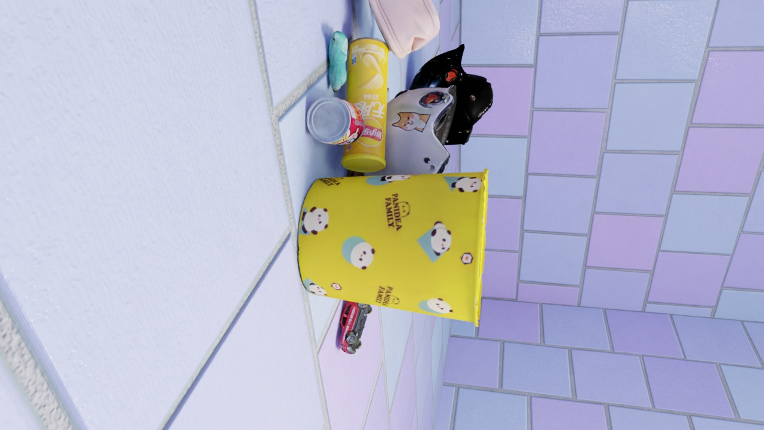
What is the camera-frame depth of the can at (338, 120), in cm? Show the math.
Opposite edges: (306, 120), (364, 120)
True size across the line of sight ≈ 8.6 cm
Apparent size = 364 - 306 = 58 px
Focal length ≈ 550 px
Depth = focal length * true size / apparent size = 550 * 8.6 / 58 = 81.6 cm
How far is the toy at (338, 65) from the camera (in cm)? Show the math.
Opposite edges: (338, 31), (336, 91)
True size across the line of sight ≈ 9.5 cm
Apparent size = sqrt((338 - 336)^2 + (91 - 31)^2) = 60 px
Depth = focal length * true size / apparent size = 550 * 9.5 / 60 = 87.1 cm
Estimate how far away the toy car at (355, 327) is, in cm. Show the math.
Opposite edges: (359, 303), (344, 352)
True size across the line of sight ≈ 9.4 cm
Apparent size = sqrt((359 - 344)^2 + (352 - 303)^2) = 51 px
Depth = focal length * true size / apparent size = 550 * 9.4 / 51 = 101.4 cm
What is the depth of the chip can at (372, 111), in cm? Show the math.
Opposite edges: (367, 37), (362, 172)
True size across the line of sight ≈ 22.2 cm
Apparent size = sqrt((367 - 362)^2 + (172 - 37)^2) = 135 px
Depth = focal length * true size / apparent size = 550 * 22.2 / 135 = 90.4 cm
